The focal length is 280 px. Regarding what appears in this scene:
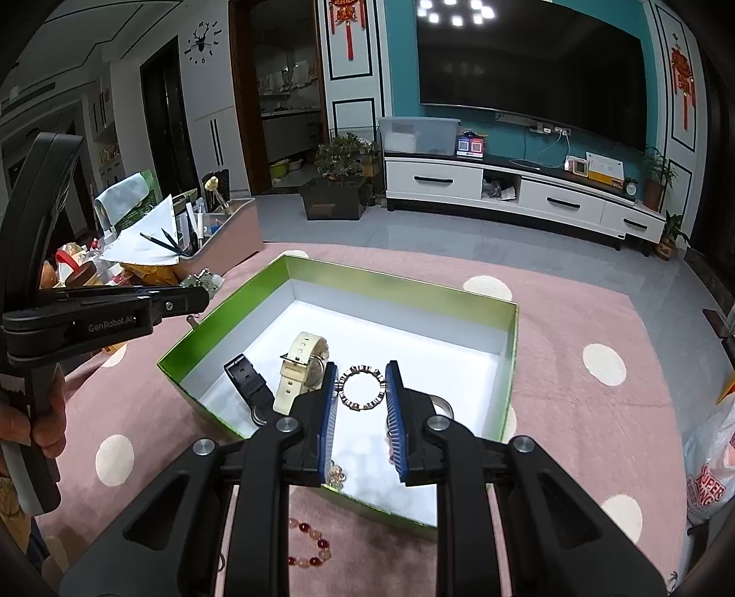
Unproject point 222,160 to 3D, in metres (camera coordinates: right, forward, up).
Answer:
(-1.417, 2.349, 1.380)

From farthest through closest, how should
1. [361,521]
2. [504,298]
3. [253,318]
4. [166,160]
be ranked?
1. [166,160]
2. [504,298]
3. [253,318]
4. [361,521]

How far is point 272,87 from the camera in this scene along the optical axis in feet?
10.166

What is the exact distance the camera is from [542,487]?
0.048 metres

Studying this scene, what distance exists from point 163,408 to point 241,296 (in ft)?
0.542

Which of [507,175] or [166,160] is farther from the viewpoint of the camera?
[166,160]

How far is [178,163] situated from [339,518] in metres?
4.147

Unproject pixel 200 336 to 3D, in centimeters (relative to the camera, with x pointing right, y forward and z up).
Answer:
(-16.4, 24.9, -3.9)

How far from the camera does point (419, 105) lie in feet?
5.151

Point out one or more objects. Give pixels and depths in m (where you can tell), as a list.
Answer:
- box (400,287): 0.290 m
- beaded ring bracelet (362,387)
- black watch (246,381): 0.207 m
- red bead bracelet (308,547)
- cream watch (299,368): 0.219 m

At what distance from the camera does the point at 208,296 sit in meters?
0.186

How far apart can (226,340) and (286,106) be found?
13.975ft

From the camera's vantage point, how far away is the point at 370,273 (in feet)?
0.977

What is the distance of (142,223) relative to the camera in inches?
17.44

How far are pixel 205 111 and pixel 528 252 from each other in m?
3.030

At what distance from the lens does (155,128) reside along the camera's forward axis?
2405mm

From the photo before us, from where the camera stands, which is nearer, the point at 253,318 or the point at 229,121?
the point at 253,318

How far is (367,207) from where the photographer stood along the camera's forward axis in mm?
1904
